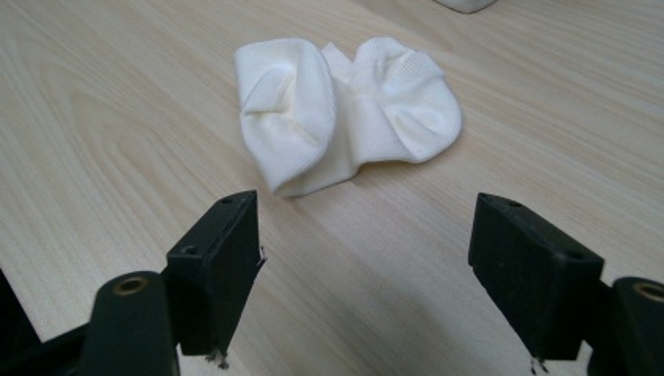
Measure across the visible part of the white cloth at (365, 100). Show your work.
Real size ~ 10.2 cm
Edge pixels: (241, 126), (445, 85)
Apparent size = sqrt((445 - 241)**2 + (126 - 85)**2) = 208 px
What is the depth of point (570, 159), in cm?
15.8
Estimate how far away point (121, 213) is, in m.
0.156
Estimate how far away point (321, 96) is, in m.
0.147
